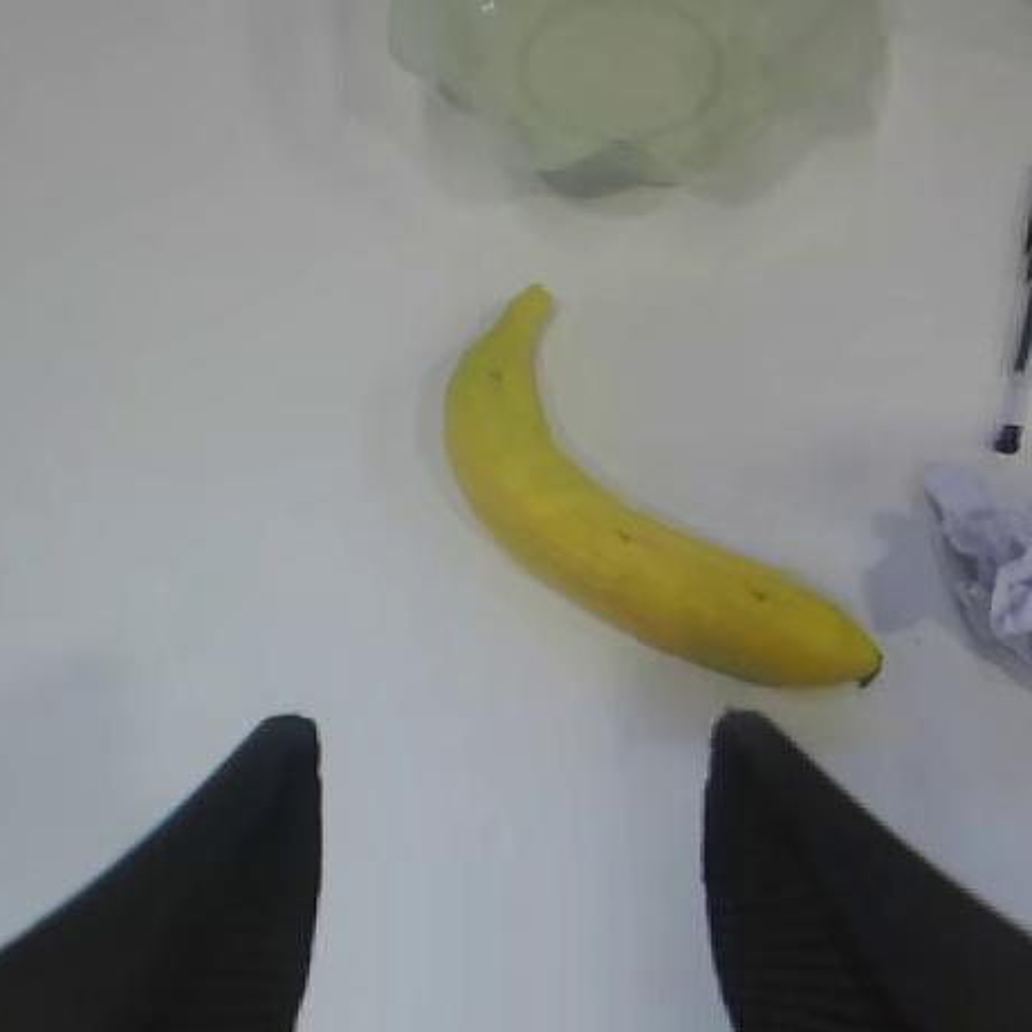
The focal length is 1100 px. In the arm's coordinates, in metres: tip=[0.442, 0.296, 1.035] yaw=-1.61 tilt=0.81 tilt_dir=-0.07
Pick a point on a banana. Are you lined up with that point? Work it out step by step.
Banana: pixel (640, 541)
Spot straight below the gripper: (480, 948)
Gap right in the picture ≈ 0.052 m
Gap up in the picture ≈ 0.126 m
Picture right, in the arm's axes = (cos(yaw), sin(yaw)) = (cos(-1.61), sin(-1.61)) = (-0.039, -0.999)
Picture up, in the arm's axes = (-sin(yaw), cos(yaw)) = (0.999, -0.039)
Move = gap right × picture right + gap up × picture up = 0.052 × (-0.039, -0.999) + 0.126 × (0.999, -0.039) = (0.124, -0.057) m
Target = tip + move = (0.442, 0.296) + (0.124, -0.057) = (0.566, 0.239) m
Distance to move = √(0.124² + (-0.057)²) = 0.136 m
Lined up (within 0.02 m)? 0.136 ≥ 0.02, so no
